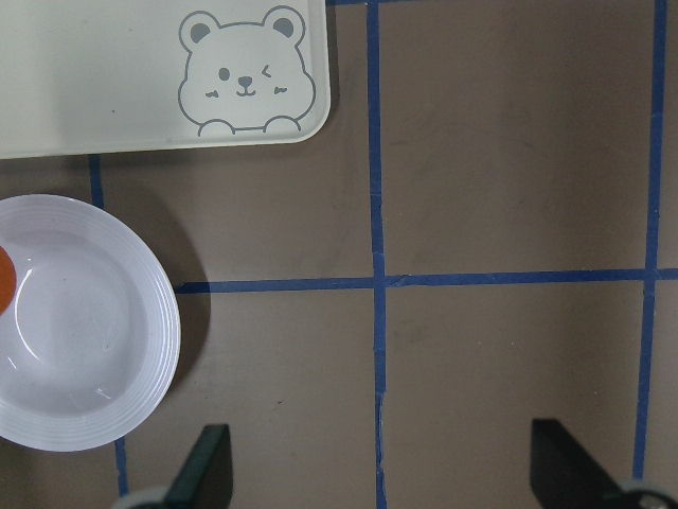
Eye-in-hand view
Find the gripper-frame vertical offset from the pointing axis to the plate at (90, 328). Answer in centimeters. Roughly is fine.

Down 3 centimeters

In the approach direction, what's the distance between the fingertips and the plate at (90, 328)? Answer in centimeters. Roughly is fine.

28 centimeters

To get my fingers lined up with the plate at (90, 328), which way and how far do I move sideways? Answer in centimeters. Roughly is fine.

Left 24 centimeters

